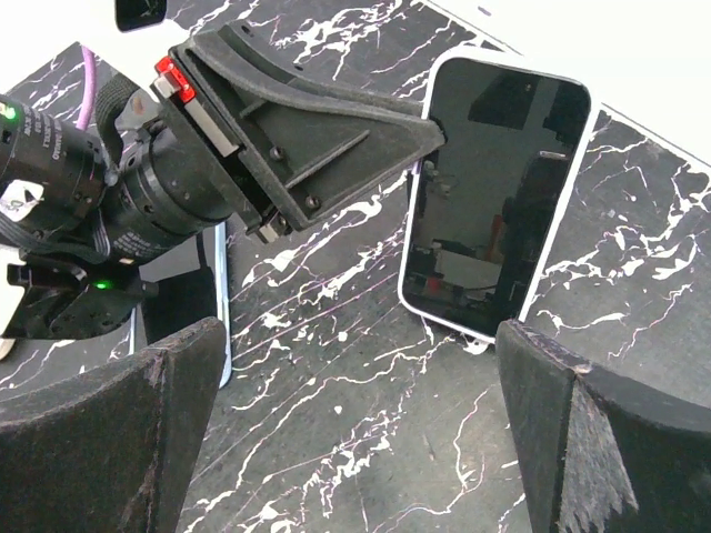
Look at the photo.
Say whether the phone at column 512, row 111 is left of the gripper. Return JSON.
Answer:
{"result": false}
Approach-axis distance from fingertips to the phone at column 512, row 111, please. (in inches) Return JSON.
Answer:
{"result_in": 4.4}
